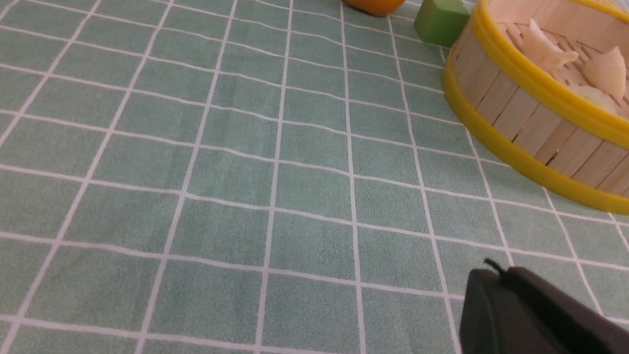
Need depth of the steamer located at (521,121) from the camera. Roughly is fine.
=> Looks like 33 centimetres.
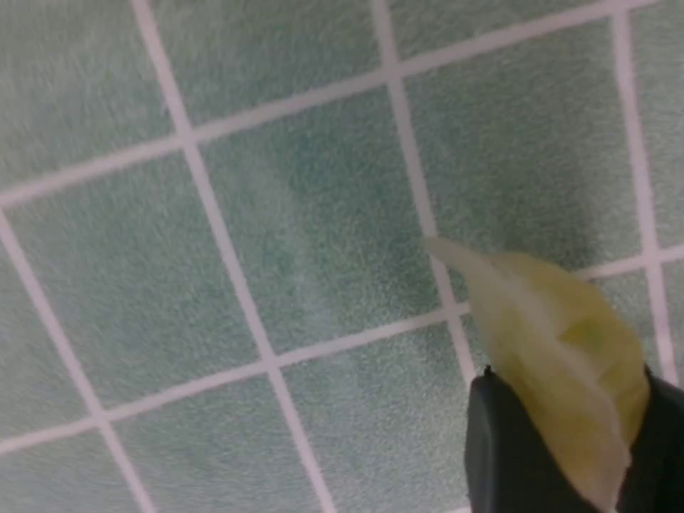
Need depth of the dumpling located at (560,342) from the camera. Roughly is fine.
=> Looks like 10 centimetres.
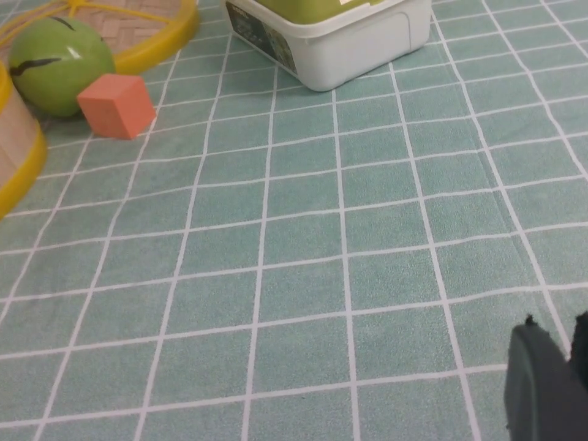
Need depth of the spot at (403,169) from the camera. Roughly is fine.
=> Looks like 37 centimetres.
